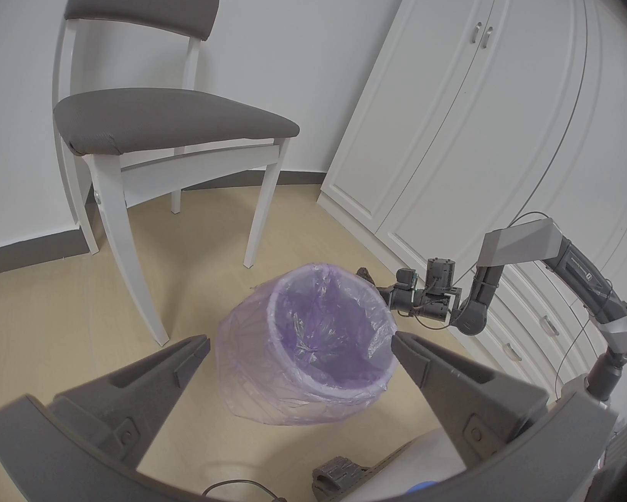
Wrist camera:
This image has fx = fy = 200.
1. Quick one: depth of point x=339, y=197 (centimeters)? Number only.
99.1
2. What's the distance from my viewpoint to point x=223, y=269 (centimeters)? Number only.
55.7
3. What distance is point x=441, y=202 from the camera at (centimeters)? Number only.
66.9
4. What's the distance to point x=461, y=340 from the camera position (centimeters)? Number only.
71.6
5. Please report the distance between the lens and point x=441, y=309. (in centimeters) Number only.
35.8
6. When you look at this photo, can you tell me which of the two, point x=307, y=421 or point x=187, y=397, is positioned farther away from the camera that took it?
point x=187, y=397
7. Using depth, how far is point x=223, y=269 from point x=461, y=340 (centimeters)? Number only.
98.7
